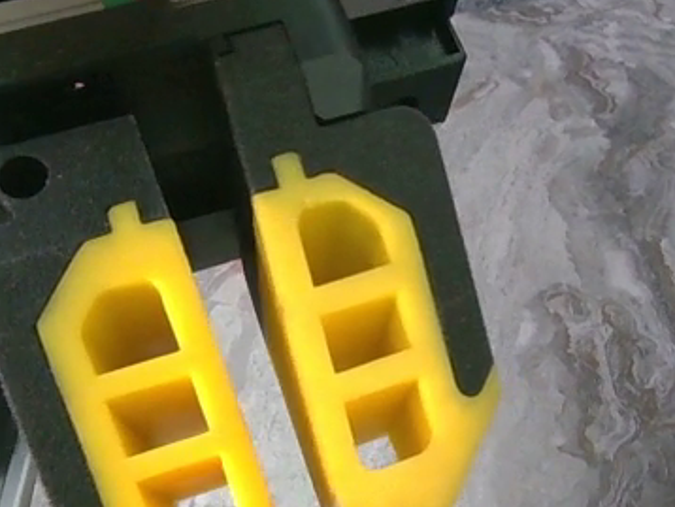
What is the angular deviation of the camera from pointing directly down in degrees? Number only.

46

